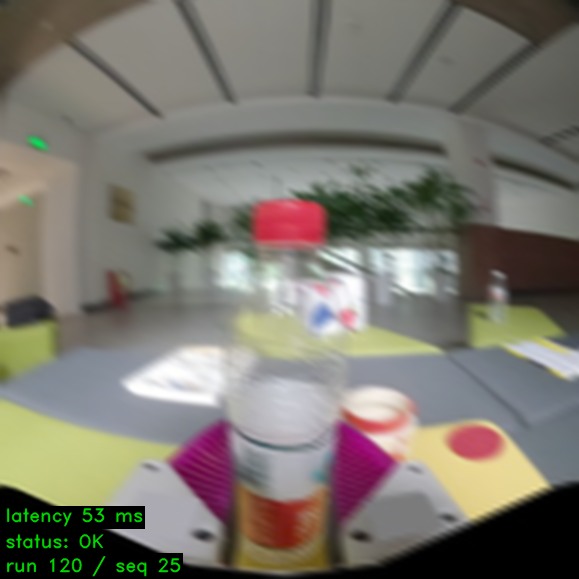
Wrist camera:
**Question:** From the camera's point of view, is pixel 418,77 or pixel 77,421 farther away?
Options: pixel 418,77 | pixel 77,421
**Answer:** pixel 418,77

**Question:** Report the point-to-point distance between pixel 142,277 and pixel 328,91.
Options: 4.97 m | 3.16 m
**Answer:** 4.97 m

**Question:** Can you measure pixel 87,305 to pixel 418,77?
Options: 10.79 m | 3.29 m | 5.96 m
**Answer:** 5.96 m

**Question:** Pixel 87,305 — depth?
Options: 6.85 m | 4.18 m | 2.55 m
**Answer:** 4.18 m

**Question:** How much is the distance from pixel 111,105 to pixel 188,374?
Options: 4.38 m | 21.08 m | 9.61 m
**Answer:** 4.38 m

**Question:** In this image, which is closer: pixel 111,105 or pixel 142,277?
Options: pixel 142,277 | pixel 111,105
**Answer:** pixel 111,105

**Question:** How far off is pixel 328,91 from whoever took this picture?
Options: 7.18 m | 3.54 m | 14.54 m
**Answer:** 3.54 m

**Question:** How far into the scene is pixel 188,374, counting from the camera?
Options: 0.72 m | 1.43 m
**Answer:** 0.72 m

